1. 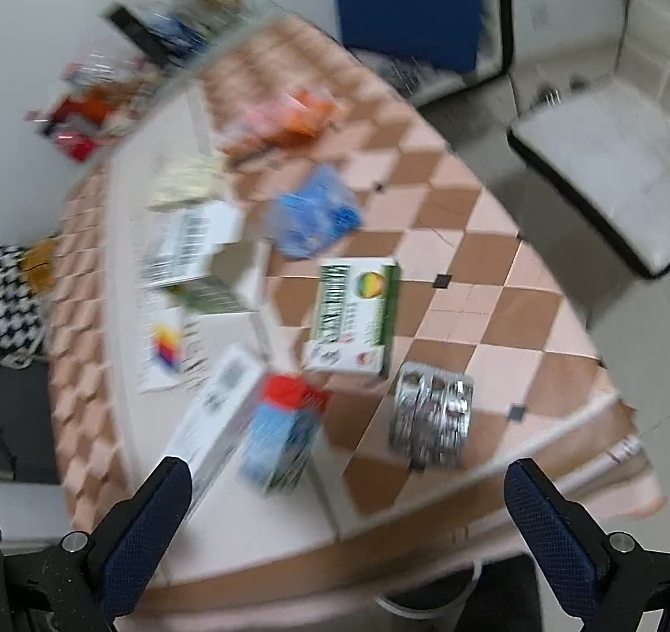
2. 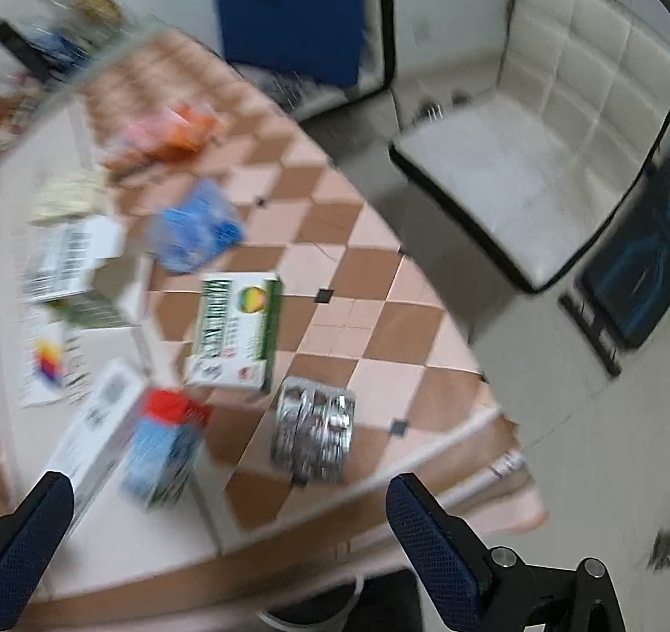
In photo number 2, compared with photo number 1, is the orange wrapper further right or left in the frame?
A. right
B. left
B. left
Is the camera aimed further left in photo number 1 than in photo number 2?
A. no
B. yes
B. yes
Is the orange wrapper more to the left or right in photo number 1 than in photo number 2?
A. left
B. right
B. right
